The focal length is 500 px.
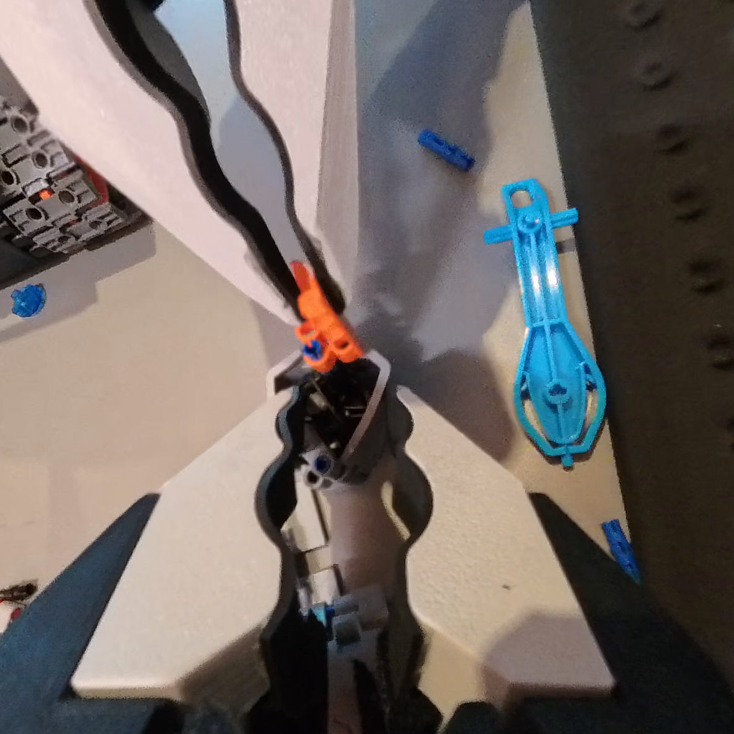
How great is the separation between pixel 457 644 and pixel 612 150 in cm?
15.6

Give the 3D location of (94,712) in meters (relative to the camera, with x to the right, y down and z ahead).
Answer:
(-0.032, 0.041, 0.053)

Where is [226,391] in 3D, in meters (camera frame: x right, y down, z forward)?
(-0.056, 0.011, 0.197)

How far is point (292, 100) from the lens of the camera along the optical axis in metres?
0.099

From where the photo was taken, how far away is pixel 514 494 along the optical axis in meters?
0.092

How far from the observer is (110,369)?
8.47 inches

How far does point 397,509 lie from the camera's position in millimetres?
164

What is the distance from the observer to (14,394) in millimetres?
226

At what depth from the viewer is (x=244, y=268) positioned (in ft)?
0.379

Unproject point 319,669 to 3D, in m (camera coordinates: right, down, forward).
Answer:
(-0.014, 0.090, 0.136)

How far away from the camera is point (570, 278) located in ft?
0.576

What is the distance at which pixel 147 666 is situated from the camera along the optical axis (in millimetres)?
58

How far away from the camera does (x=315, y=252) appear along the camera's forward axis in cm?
11.4
